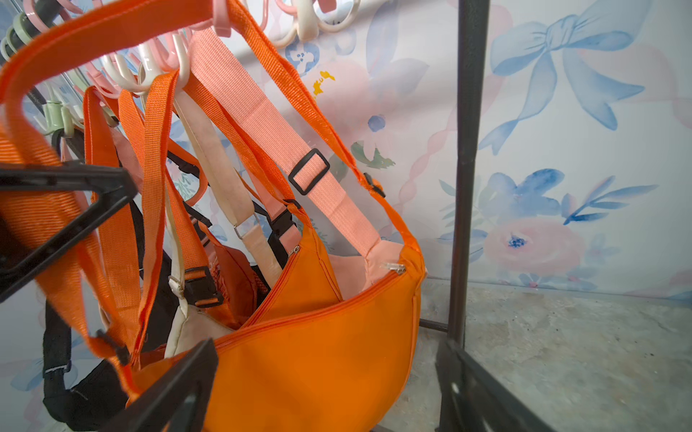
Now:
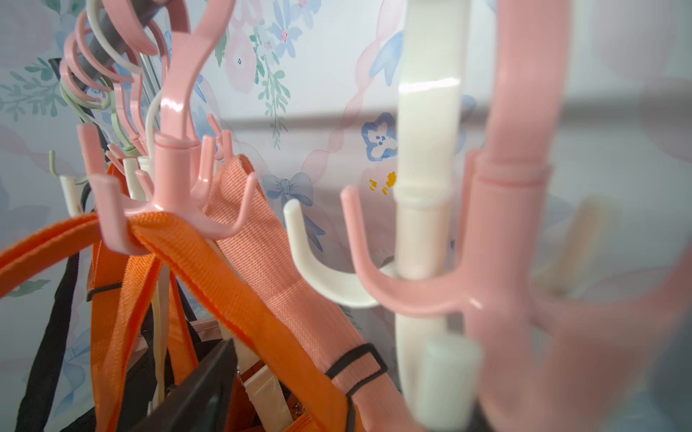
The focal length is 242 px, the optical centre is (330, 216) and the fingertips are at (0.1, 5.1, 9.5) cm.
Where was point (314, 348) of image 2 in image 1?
[279, 158]
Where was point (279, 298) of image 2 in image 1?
[250, 119]
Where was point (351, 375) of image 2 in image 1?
[305, 176]
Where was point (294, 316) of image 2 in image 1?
[262, 133]
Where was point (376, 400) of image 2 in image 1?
[326, 193]
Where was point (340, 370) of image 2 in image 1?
[296, 172]
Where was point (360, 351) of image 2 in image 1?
[309, 155]
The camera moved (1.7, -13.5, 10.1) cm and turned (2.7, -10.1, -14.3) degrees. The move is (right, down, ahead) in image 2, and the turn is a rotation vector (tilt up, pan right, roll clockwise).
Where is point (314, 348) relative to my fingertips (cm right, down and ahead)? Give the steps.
Same point in image 1: (279, 158)
Lens distortion: small, but non-square pixels can throw off triangulation
Depth by eye ~ 16.3 cm
Right of the camera ~ -1.1 cm
Down from the camera ~ 8.3 cm
Offset = (right, down, depth) - fingertips = (-1.1, 8.3, 16.3) - (0.1, 5.1, 9.5) = (-1.2, 3.2, 6.8) cm
Would closing now pinch that exact spot? no
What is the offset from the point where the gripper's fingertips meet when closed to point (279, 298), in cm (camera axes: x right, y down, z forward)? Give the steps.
Same point in image 1: (250, 119)
Lens distortion: small, but non-square pixels can throw off triangulation
Depth by eye ~ 15.2 cm
Right of the camera ~ -3.2 cm
Down from the camera ~ 4.8 cm
Offset = (right, down, depth) - fingertips = (-3.2, 4.8, 15.2) - (0.1, 5.1, 9.5) = (-3.3, -0.3, 5.7) cm
Would closing now pinch that exact spot? no
